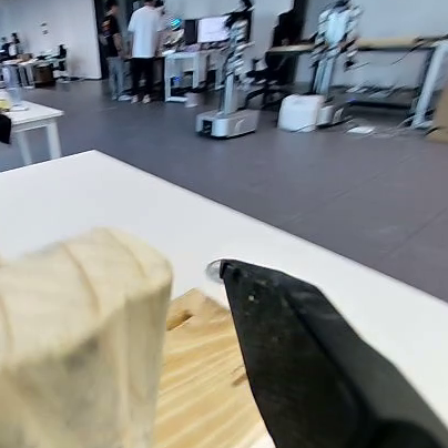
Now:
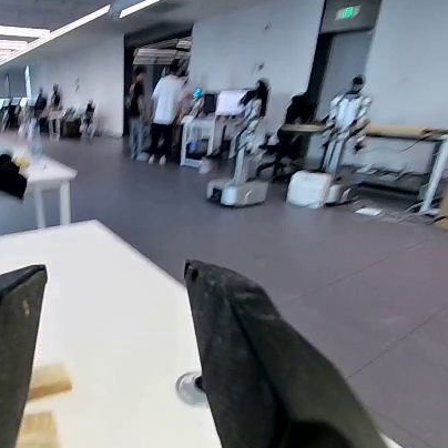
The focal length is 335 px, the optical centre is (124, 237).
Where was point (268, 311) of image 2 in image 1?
on the gripper
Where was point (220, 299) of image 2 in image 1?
on the gripper
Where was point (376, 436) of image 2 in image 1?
on the gripper
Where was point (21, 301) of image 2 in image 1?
on the gripper
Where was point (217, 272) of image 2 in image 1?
on the gripper
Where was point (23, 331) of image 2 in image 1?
on the gripper
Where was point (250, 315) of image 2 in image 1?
on the gripper
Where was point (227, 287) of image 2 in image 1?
on the gripper
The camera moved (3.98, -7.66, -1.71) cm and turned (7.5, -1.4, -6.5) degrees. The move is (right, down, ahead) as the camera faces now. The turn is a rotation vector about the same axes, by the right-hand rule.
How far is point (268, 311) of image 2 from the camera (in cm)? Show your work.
In image 1: it moves with the camera, so can't triangulate
Depth by eye ≈ 6.8 cm
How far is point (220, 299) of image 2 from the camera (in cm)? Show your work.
In image 1: it moves with the camera, so can't triangulate
Depth by eye ≈ 7.3 cm
